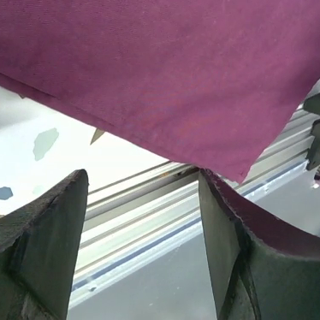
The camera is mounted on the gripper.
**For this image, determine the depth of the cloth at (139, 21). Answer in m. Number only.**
0.177

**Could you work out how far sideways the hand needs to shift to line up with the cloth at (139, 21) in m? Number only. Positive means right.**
-0.003

